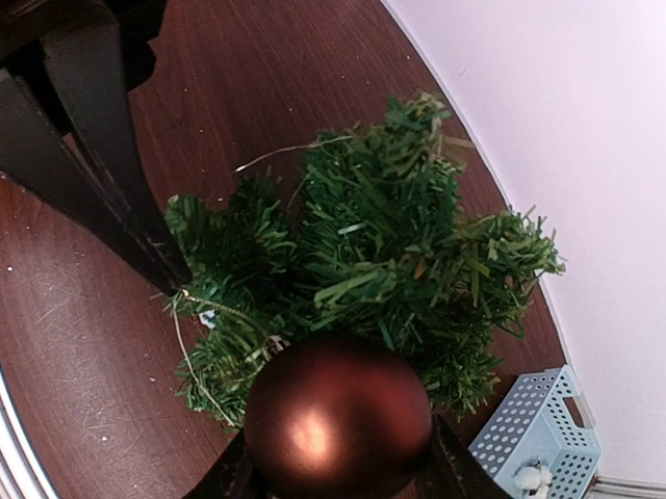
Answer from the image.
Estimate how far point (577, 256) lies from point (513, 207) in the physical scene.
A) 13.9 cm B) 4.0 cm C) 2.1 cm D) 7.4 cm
A
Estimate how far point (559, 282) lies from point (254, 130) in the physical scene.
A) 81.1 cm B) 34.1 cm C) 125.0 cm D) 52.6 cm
D
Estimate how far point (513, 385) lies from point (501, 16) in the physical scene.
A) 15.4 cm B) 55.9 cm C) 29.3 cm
B
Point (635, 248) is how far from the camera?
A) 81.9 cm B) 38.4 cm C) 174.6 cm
B
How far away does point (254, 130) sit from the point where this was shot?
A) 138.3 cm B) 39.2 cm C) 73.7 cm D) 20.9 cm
B
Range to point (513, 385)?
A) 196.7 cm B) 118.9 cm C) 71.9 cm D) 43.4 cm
D
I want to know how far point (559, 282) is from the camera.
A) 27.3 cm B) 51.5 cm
B
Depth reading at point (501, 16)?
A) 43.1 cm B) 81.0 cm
A
